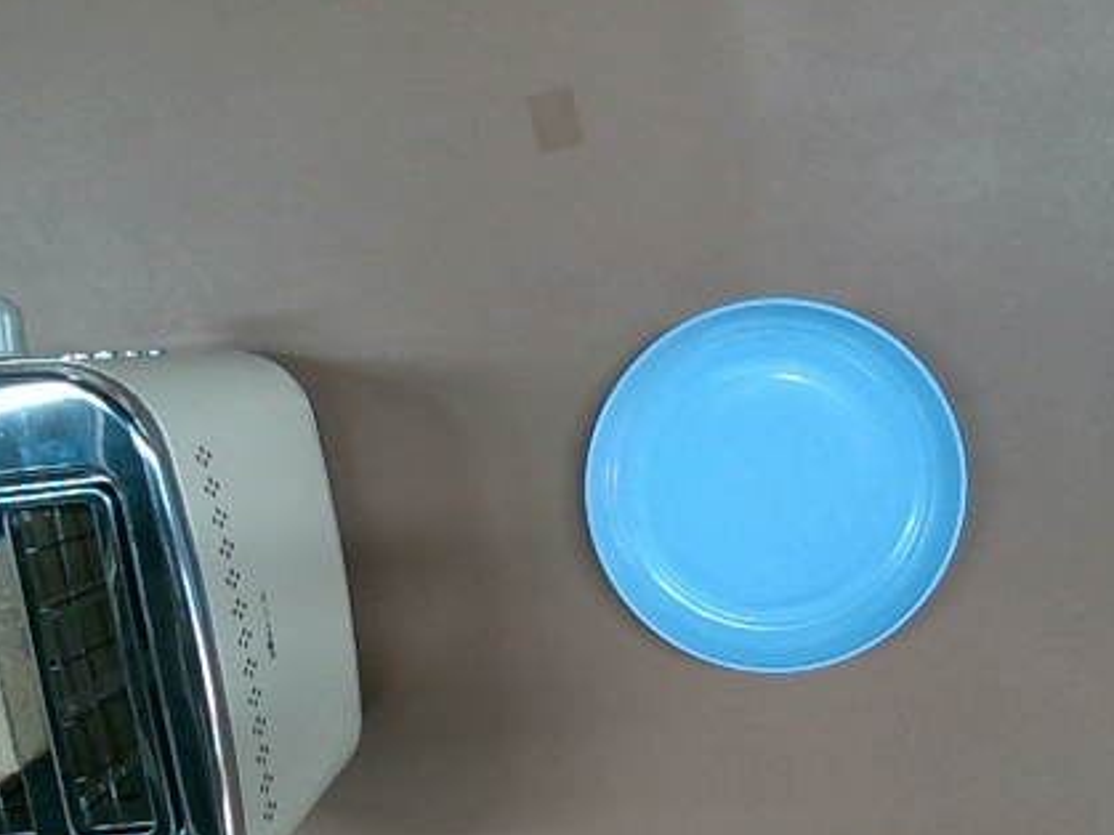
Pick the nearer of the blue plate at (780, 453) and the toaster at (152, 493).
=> toaster
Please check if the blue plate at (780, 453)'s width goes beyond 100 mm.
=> yes
